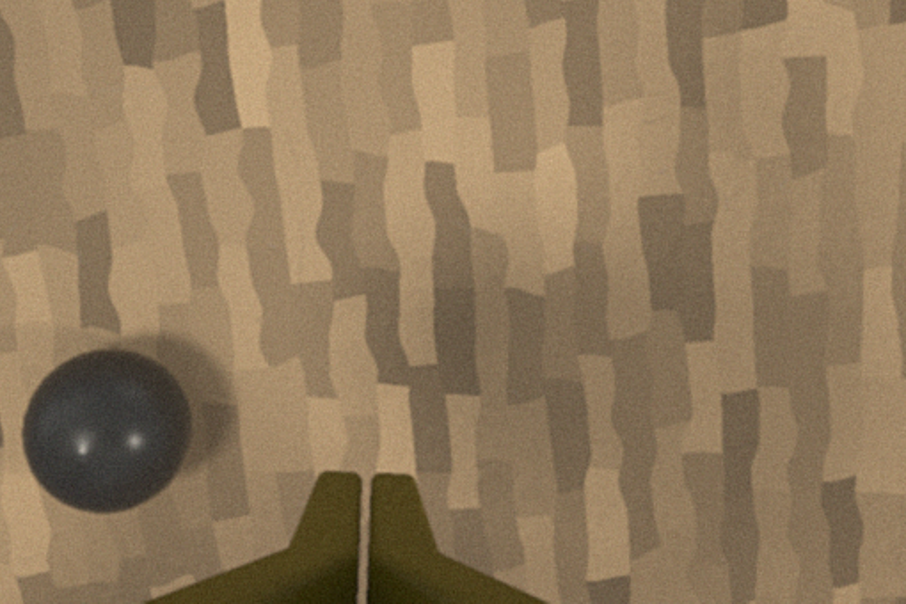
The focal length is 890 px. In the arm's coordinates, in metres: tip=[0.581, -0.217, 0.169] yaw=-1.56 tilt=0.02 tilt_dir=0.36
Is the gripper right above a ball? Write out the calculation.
Ball: pixel (107, 430)
Going straight down, the gripper lands at: (374, 351)
Error right in the image ≈ -0.058 m
Error up in the image ≈ -0.011 m
Image right, in the arm's axes = (cos(yaw), sin(yaw)) = (cos(-1.56), sin(-1.56)) = (0.011, -1.000)
Image up, in the arm's axes = (-sin(yaw), cos(yaw)) = (1.000, 0.011)
Move = error right × image right + error up × image up = -0.058 × (0.011, -1.000) + (-0.011) × (1.000, 0.011) = (-0.012, 0.058) m
Goal = tip + move = (0.581, -0.217) + (-0.012, 0.058) = (0.569, -0.159) m
Distance to move = √((-0.012)² + 0.058²) = 0.059 m
Lined up (within 0.02 m)? 0.059 ≥ 0.02, so no
